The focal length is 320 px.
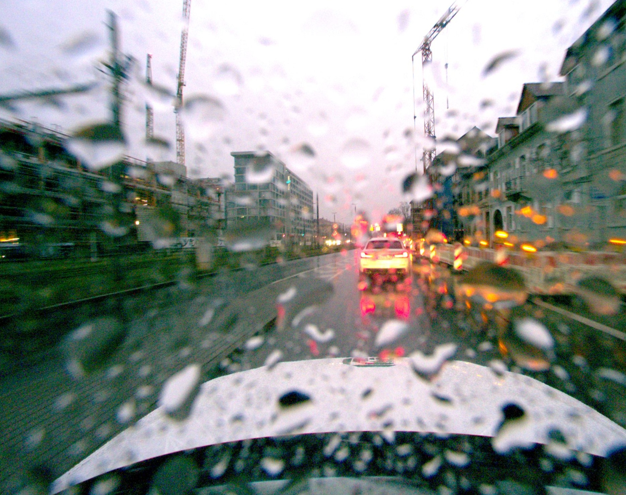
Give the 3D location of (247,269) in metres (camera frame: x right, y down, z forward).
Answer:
(-2.92, 0.99, 15.91)

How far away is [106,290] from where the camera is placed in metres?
10.4

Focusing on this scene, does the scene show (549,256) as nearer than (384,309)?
Yes

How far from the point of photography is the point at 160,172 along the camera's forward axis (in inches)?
2842

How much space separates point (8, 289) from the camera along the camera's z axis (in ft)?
42.7

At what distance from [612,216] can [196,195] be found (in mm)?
20666

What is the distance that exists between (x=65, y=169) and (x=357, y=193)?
44.7m

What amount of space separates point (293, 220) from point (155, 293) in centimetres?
2727

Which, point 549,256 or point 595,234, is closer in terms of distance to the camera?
point 549,256

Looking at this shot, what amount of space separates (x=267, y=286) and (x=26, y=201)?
58625 millimetres

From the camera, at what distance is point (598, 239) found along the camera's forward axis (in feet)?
46.0

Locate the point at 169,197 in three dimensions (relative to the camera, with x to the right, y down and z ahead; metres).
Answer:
(-30.32, -10.81, 75.70)

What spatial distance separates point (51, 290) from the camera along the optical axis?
11.6 meters

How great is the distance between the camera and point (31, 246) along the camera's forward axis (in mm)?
43575

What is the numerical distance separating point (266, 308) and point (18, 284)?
12.9 meters

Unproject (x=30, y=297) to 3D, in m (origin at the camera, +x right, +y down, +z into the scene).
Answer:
(-6.98, 1.22, 9.49)

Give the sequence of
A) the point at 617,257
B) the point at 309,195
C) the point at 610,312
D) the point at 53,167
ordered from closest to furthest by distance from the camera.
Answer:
the point at 610,312
the point at 617,257
the point at 309,195
the point at 53,167

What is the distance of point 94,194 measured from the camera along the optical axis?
6026 cm

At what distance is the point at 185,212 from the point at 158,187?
7.86 m

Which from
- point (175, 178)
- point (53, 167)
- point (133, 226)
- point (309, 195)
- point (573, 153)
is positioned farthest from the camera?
point (175, 178)

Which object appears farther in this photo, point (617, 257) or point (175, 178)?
point (175, 178)

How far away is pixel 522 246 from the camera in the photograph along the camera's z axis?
24.4 ft

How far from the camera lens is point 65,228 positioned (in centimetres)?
5088
